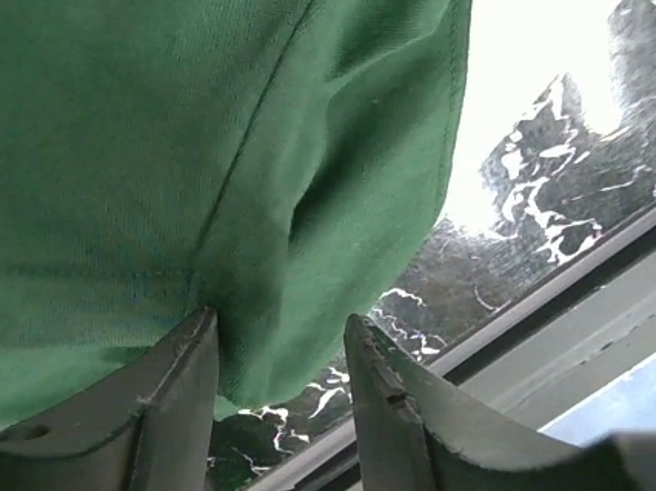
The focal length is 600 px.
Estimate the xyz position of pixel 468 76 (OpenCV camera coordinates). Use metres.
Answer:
(0.046, -0.055, 0.199)

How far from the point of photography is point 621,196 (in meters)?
0.283

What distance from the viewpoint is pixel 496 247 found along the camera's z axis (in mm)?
269

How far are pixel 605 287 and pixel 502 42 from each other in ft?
0.607

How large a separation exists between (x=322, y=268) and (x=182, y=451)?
11.4 cm

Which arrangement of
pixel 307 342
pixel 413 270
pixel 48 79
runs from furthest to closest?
1. pixel 413 270
2. pixel 307 342
3. pixel 48 79

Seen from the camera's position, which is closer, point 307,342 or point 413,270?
point 307,342

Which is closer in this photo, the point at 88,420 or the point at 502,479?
the point at 502,479

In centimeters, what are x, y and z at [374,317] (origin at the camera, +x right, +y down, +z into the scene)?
(2.0, 3.2, 26.8)

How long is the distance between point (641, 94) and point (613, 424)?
0.329 metres

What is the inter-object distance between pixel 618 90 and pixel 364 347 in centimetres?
17.4

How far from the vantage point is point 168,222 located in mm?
160

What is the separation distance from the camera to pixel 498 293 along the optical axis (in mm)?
295

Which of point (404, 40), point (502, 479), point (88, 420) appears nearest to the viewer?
point (502, 479)

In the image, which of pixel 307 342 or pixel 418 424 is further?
pixel 307 342

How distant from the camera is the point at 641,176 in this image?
0.914 ft

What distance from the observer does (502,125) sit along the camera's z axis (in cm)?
22.1

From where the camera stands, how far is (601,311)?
34.6cm

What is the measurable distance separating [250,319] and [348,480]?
0.226m

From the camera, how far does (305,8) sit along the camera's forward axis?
14.2 centimetres

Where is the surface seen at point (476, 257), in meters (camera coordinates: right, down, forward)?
(0.065, 0.005, 0.269)

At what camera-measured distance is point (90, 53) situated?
13.3 cm

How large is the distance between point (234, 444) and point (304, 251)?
144 mm
